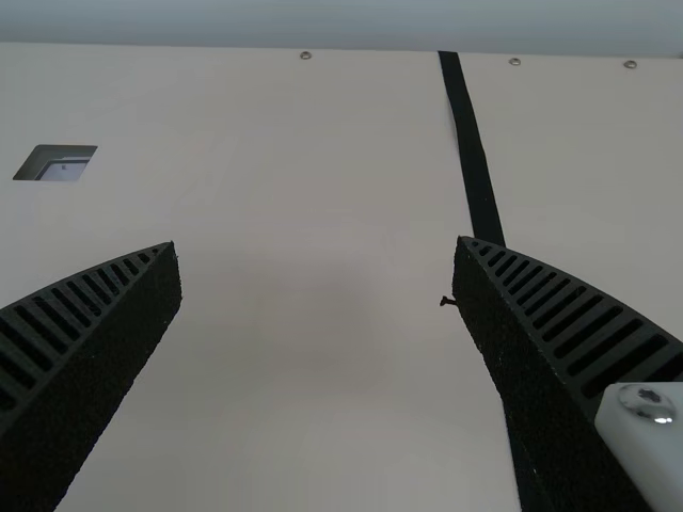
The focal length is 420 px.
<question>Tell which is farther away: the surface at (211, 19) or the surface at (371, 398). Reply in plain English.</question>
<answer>Measured from the camera, the farther of the surface at (211, 19) and the surface at (371, 398) is the surface at (211, 19).</answer>
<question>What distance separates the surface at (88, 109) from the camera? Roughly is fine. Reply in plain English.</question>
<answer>Measured from the camera, the surface at (88, 109) is 444 mm away.</answer>
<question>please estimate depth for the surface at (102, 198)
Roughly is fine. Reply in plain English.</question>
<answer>The camera sees the surface at (102, 198) at a depth of 366 mm.</answer>
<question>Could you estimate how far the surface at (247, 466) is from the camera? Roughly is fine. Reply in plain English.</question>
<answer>The distance from the camera to the surface at (247, 466) is 242 mm.</answer>
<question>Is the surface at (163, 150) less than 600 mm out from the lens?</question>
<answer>Yes</answer>
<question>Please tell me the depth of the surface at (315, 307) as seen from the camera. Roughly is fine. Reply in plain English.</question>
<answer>The surface at (315, 307) sits 303 mm from the camera.</answer>
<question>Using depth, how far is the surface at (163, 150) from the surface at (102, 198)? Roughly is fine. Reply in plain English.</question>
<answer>The real-world distance between the surface at (163, 150) and the surface at (102, 198) is approximately 75 mm.</answer>
